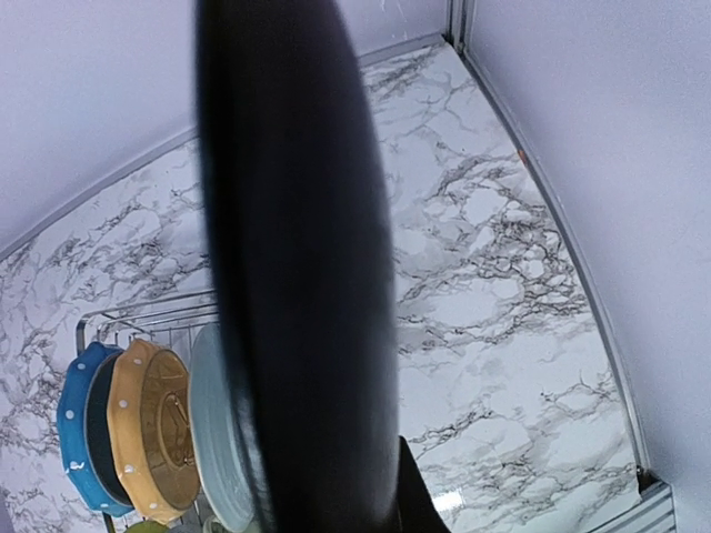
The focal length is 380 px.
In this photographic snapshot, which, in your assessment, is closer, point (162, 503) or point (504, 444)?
point (162, 503)

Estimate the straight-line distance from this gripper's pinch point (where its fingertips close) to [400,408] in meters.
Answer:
0.34

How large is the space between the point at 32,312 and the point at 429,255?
68.0 cm

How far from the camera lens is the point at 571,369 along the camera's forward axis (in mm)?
381

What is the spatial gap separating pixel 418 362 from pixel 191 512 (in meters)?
0.35

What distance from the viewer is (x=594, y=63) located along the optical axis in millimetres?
272

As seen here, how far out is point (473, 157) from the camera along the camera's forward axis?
45.4cm

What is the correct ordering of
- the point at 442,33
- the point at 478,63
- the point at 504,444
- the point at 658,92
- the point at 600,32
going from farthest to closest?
the point at 442,33 → the point at 478,63 → the point at 504,444 → the point at 600,32 → the point at 658,92

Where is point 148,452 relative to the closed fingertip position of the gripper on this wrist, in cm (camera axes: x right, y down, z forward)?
(-16.8, 10.7, 17.0)

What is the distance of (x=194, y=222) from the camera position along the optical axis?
50.1 cm

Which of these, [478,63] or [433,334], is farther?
[478,63]

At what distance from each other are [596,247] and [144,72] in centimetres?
61.2

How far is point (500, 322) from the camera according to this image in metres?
0.41

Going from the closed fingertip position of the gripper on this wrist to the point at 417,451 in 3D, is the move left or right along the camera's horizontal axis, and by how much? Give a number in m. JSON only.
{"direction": "right", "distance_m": 0.077}

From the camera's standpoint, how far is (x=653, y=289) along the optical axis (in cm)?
30.1

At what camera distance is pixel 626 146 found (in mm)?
281

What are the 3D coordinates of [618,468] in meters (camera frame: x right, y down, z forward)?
(0.333, 0.251, 0.340)

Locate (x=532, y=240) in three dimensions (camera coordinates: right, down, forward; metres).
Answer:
(0.222, -0.028, 0.421)

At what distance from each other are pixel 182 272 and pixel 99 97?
277mm

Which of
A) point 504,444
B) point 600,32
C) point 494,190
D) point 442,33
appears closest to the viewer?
point 600,32

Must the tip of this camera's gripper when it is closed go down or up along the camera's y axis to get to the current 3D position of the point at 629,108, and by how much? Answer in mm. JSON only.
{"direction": "up", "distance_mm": 188}

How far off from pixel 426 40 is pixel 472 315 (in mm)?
412

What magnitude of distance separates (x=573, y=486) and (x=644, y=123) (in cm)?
39.9

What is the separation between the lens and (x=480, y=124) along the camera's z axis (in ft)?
1.52

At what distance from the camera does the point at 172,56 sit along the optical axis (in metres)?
0.41

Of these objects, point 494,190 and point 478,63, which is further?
point 478,63

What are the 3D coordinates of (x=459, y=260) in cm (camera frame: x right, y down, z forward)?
(13.0, -0.4, 43.0)
